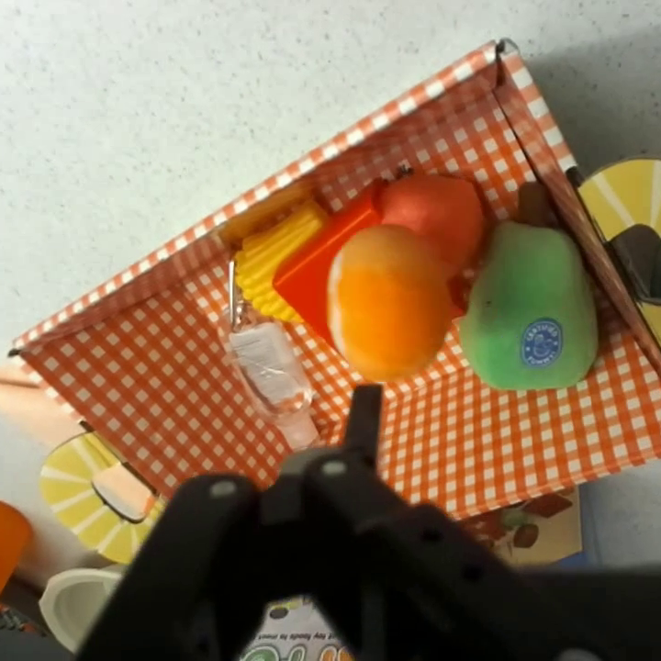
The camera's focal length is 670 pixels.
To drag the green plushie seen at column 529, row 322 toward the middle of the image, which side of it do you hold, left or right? left
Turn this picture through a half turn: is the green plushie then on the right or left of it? left
